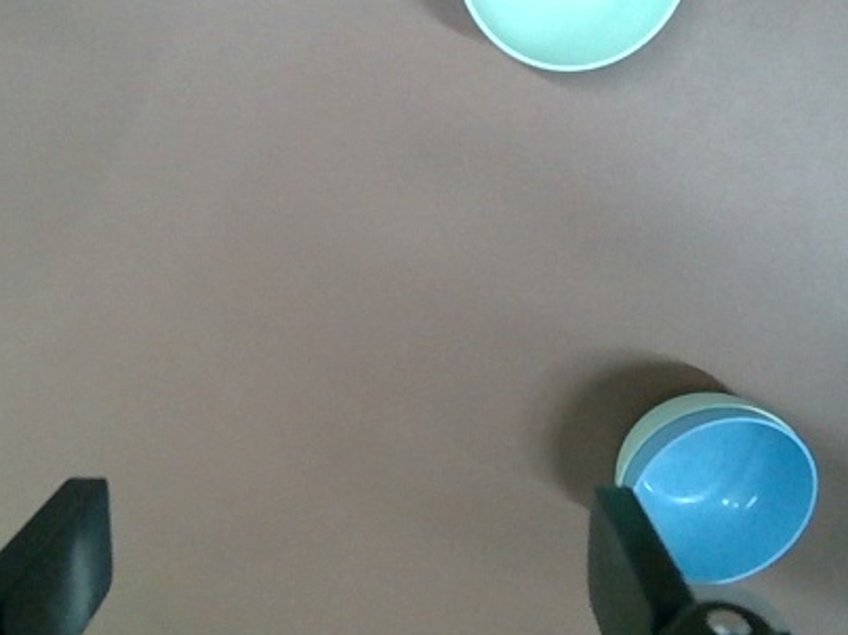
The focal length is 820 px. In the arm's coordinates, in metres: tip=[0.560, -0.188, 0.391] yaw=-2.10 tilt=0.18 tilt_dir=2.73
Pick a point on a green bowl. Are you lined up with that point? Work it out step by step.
Green bowl: at (649, 434)
Spot straight below the gripper: (372, 160)
Error right in the picture: about 0.182 m
Error up in the picture: about -0.184 m
Picture right, in the arm's axes = (cos(yaw), sin(yaw)) = (cos(-2.10), sin(-2.10)) = (-0.505, -0.863)
Picture up, in the arm's axes = (-sin(yaw), cos(yaw)) = (0.863, -0.505)
Move = error right * picture right + error up * picture up = 0.182 * (-0.505, -0.863) + (-0.184) * (0.863, -0.505) = (-0.251, -0.064) m
New position = tip + move = (0.560, -0.188) + (-0.251, -0.064) = (0.309, -0.252) m
Length of the move = sqrt((-0.251)^2 + (-0.064)^2) = 0.259 m
Lined up (within 0.02 m)? 0.259 >= 0.02, so no
